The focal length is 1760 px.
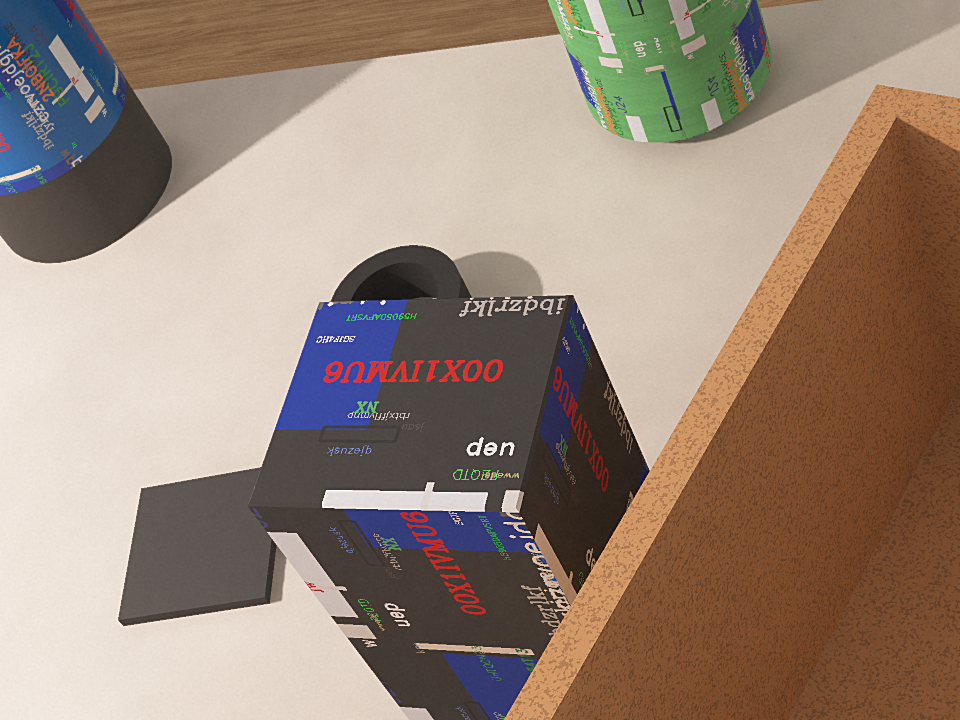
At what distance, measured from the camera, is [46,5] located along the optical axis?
0.628 metres

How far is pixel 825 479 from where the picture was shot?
1.479 ft

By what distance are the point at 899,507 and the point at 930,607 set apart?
34 mm

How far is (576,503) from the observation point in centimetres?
43.0

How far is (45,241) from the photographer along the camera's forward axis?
681 millimetres

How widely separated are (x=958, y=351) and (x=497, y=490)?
16.6cm

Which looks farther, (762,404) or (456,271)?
(456,271)

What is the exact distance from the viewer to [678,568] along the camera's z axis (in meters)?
0.392

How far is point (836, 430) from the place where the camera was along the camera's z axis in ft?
1.473

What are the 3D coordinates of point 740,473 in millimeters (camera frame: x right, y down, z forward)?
(60, 26, 407)

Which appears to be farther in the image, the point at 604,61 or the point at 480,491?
the point at 604,61

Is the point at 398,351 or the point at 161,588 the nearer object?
the point at 398,351

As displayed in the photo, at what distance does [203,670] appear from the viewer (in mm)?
547

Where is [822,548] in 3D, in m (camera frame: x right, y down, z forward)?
(0.090, 0.049, 0.461)

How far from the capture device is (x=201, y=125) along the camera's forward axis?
0.716 meters

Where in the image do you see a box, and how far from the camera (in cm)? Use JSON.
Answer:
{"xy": [448, 487], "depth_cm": 40.5}

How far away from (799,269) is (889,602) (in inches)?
4.69

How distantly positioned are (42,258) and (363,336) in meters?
0.288
